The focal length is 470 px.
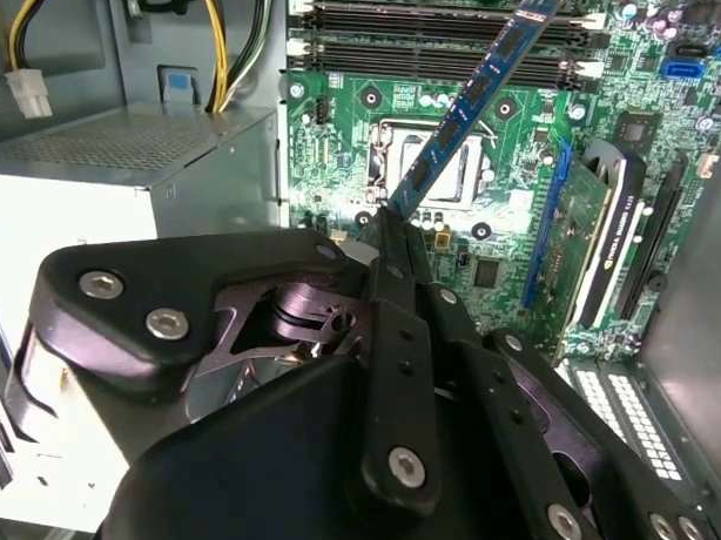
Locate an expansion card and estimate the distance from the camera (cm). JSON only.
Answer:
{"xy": [597, 238], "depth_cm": 21.7}

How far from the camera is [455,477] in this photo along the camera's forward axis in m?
0.076

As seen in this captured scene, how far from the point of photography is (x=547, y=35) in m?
0.233

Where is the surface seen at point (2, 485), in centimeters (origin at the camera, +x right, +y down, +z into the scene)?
(-17.2, 10.4, 22.1)

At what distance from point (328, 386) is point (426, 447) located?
2.1cm

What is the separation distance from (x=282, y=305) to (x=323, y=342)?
0.049 feet

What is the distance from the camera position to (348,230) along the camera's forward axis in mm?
305

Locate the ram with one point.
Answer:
(471, 103)

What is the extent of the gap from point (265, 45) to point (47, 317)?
23.8 cm

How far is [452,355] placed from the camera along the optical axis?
104mm

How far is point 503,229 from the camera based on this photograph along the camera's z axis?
291 mm

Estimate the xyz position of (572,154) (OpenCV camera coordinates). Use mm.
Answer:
(115, -63, 252)

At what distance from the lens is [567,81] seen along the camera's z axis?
0.235m

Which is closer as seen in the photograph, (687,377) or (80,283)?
(80,283)

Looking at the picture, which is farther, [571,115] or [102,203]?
[571,115]

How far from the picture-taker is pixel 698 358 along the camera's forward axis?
0.261 m

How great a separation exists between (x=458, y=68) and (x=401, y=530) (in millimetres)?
240

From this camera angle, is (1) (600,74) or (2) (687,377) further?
(2) (687,377)

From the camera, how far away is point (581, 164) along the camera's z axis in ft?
0.775

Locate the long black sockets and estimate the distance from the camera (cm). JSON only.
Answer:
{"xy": [442, 61], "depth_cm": 24.8}
